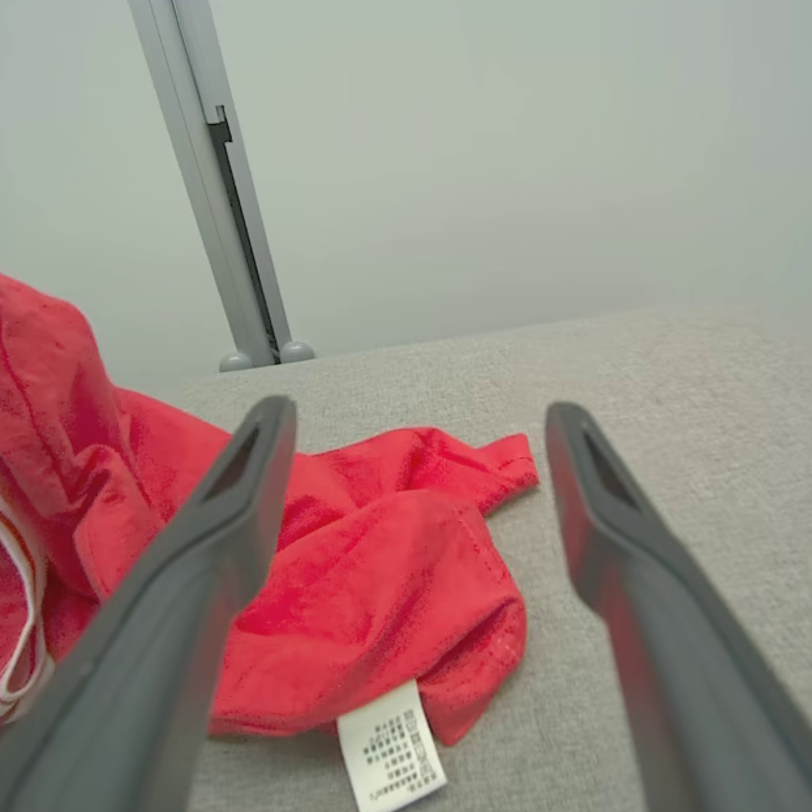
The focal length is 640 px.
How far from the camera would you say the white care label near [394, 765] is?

17.7 cm.

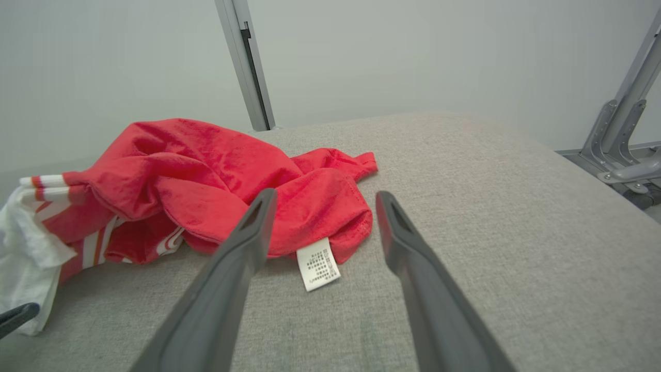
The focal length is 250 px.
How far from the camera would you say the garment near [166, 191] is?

16.6 cm.

